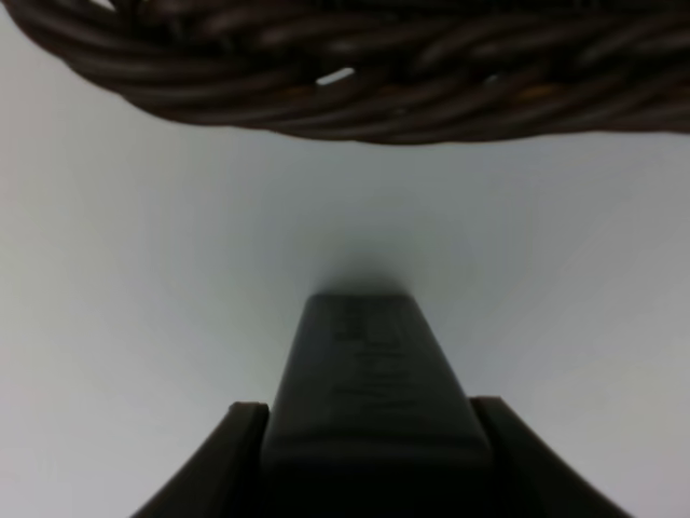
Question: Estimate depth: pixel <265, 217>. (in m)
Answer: 0.178

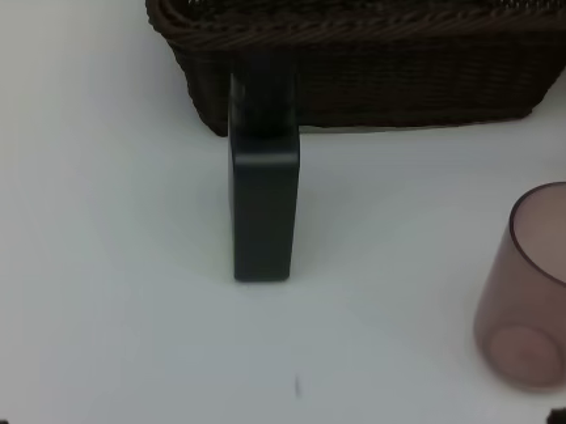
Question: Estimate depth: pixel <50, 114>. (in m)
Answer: 0.550

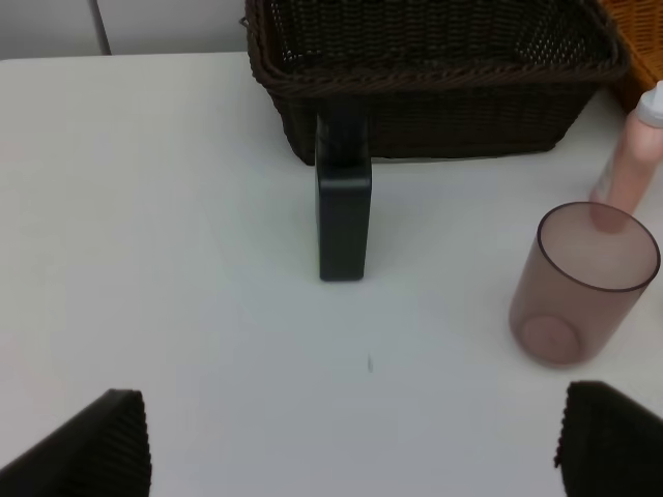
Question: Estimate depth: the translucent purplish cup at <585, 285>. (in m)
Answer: 0.351

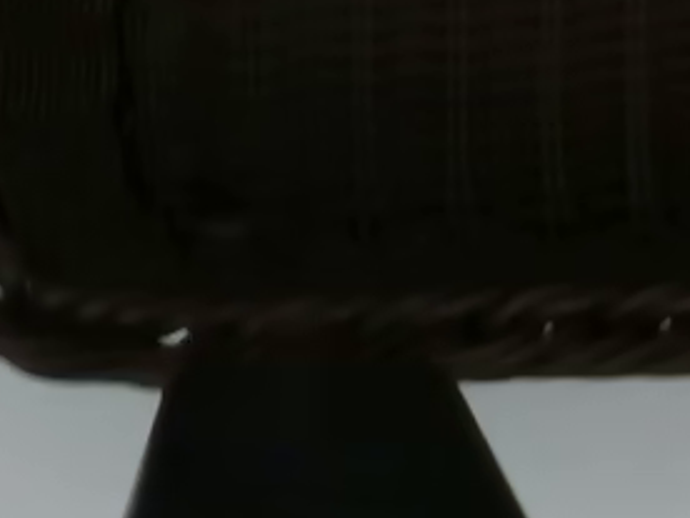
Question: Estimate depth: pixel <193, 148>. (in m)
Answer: 0.338

